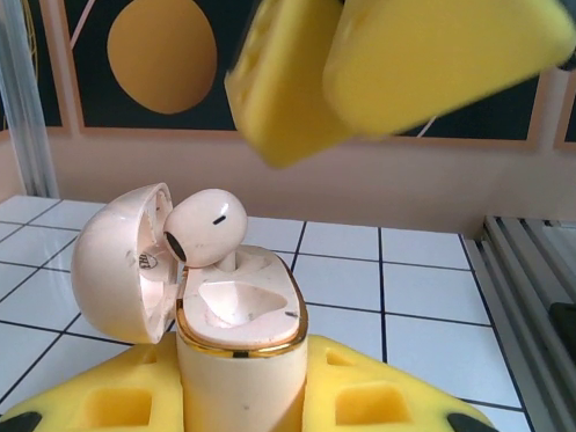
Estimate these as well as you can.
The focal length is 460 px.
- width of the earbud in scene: 0.7 inches
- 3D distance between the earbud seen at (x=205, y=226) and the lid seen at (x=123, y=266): 0.8 inches
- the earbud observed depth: 3.7 inches
